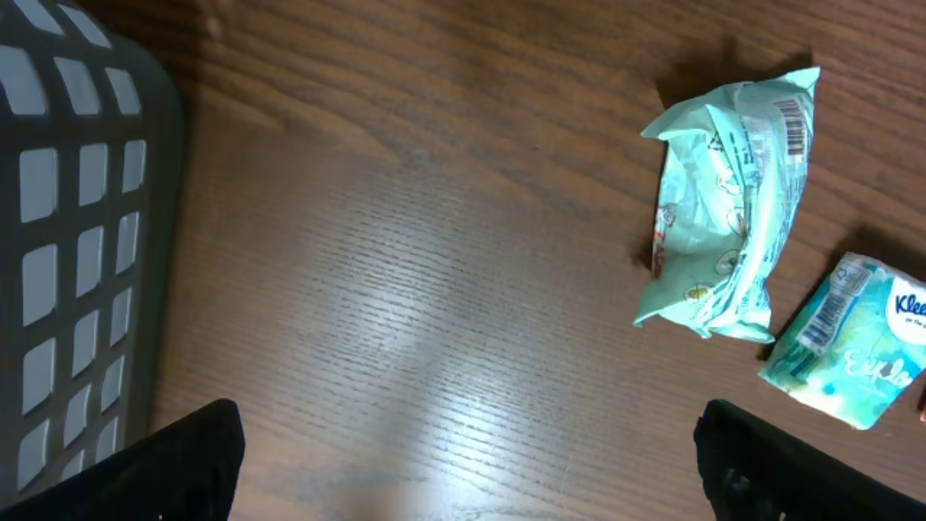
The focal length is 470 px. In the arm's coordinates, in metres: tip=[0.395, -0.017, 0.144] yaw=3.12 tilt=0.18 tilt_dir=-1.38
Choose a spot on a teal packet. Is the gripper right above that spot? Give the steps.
Teal packet: at (738, 132)
Spot straight below the gripper: (476, 245)
Error right in the picture ~ 0.102 m
Error up in the picture ~ 0.059 m
Picture right, in the arm's axes = (cos(yaw), sin(yaw)) = (cos(3.12), sin(3.12)) = (-1.000, 0.022)
Picture up, in the arm's axes = (-sin(yaw), cos(yaw)) = (-0.022, -1.000)
Move = error right * picture right + error up * picture up = 0.102 * (-1.000, 0.022) + 0.059 * (-0.022, -1.000) = (-0.103, -0.057) m
Target = tip + move = (0.395, -0.017) + (-0.103, -0.057) = (0.292, -0.074) m
Distance to move = sqrt((-0.103)**2 + (-0.057)**2) = 0.118 m
Lined up (within 0.02 m)? 0.118 >= 0.02, so no
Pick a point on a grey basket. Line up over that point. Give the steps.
Grey basket: at (91, 117)
Spot straight below the gripper: (476, 245)
Error right in the picture ~ -0.132 m
Error up in the picture ~ 0.061 m
Picture right, in the arm's axes = (cos(yaw), sin(yaw)) = (cos(3.12), sin(3.12)) = (-1.000, 0.022)
Picture up, in the arm's axes = (-sin(yaw), cos(yaw)) = (-0.022, -1.000)
Move = error right * picture right + error up * picture up = -0.132 * (-1.000, 0.022) + 0.061 * (-0.022, -1.000) = (0.131, -0.064) m
Target = tip + move = (0.395, -0.017) + (0.131, -0.064) = (0.526, -0.081) m
Distance to move = sqrt(0.131**2 + (-0.064)**2) = 0.146 m
Lined up to begin with (within 0.02 m)? 0.146 >= 0.02, so no
